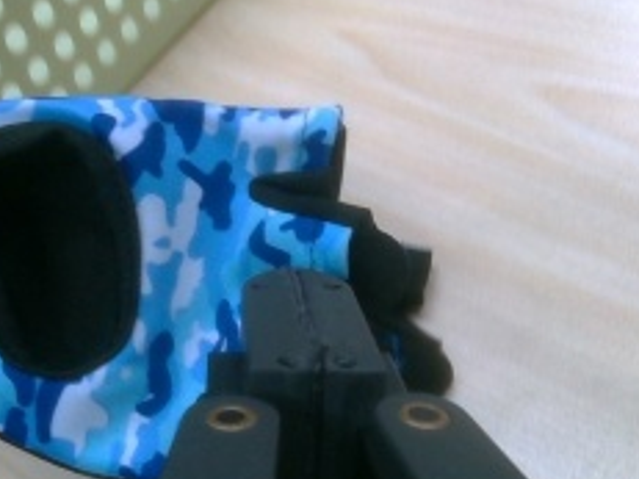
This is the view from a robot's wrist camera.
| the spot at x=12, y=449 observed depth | 18 cm |
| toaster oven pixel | Not in view |
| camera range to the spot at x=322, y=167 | 12 cm |
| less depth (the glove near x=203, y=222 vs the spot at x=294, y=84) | The glove near x=203, y=222 |
